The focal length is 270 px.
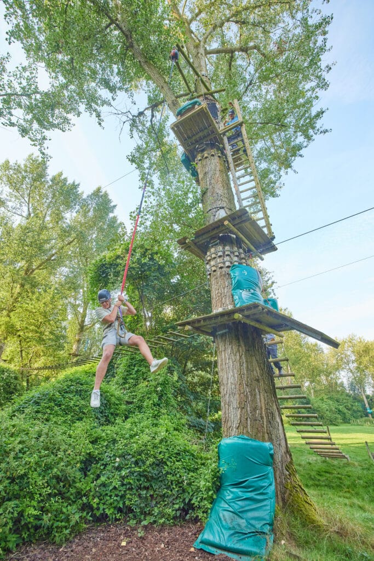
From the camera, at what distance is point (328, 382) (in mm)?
34594

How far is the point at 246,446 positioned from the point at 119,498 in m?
1.81

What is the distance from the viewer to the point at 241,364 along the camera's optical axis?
3955mm

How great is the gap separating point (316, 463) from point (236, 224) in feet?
32.4

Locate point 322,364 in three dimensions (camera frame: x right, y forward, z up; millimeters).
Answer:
(17353, 34094, -10671)

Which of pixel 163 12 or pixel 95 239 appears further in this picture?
pixel 95 239

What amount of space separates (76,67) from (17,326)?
1082cm

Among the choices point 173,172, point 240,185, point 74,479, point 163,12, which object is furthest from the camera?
point 173,172

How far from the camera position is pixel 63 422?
15.0 feet

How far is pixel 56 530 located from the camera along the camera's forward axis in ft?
9.65

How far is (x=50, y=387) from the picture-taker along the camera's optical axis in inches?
209

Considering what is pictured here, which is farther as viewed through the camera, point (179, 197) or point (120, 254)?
point (120, 254)

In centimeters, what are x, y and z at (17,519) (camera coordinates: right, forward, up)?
(-182, 287, -257)

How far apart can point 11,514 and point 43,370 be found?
14.8 m

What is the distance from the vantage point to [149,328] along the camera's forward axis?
8859mm

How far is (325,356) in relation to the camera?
3528cm

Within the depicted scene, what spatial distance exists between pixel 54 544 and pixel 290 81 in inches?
501

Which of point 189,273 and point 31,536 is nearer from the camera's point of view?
point 31,536

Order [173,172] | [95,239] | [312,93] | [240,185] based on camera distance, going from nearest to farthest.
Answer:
[240,185], [312,93], [173,172], [95,239]

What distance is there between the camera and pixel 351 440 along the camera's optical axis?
1498 centimetres

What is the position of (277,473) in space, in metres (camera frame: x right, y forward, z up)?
(1.17, 3.46, -2.51)

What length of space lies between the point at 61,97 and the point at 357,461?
16991 millimetres

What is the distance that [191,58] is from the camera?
9.80m
